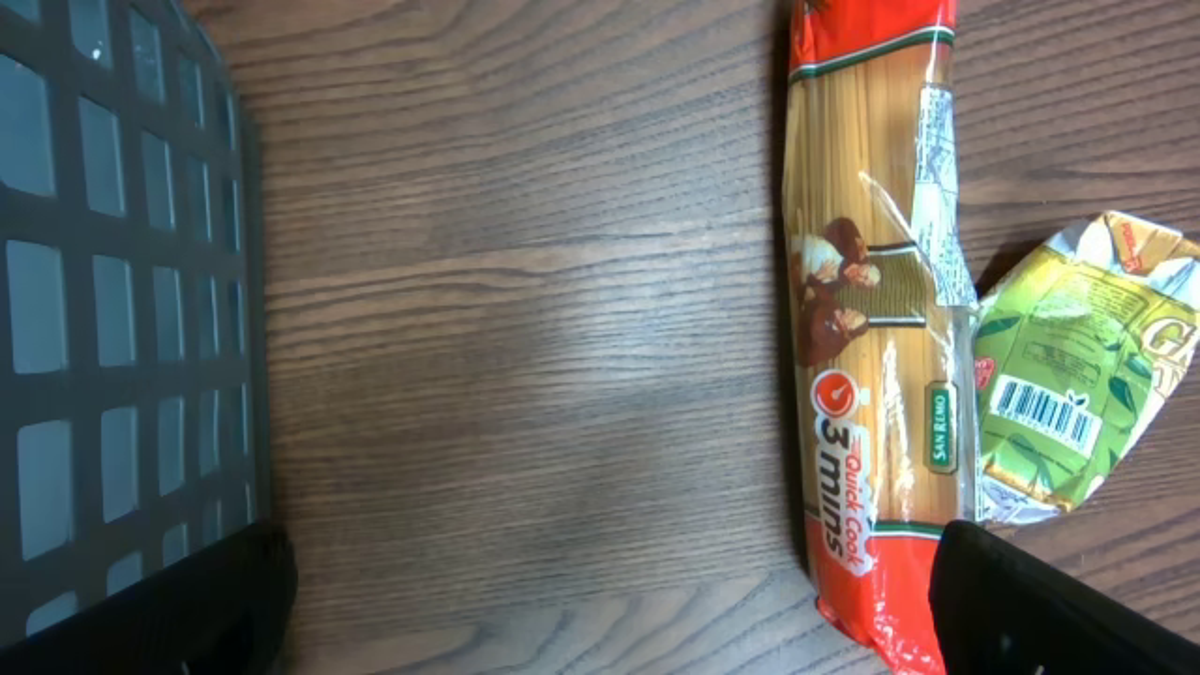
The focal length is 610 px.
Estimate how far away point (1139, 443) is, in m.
0.282
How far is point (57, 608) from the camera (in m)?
0.117
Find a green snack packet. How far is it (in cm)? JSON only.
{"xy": [1084, 338], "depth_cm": 23.4}
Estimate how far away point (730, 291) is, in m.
0.270
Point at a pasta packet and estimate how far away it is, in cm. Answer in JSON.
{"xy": [876, 265], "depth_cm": 22.4}
